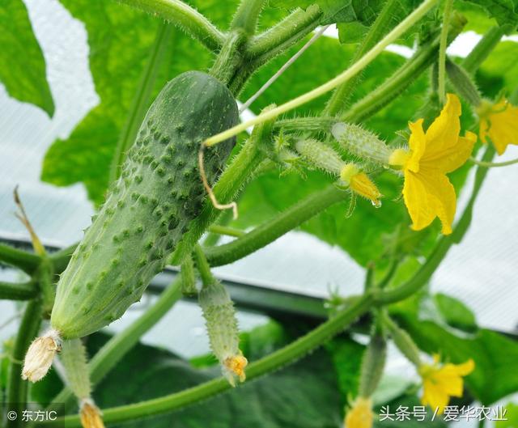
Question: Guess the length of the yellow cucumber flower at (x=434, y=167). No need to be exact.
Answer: Approx. 4 cm.

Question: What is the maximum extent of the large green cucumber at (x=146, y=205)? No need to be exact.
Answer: Approx. 10 cm.

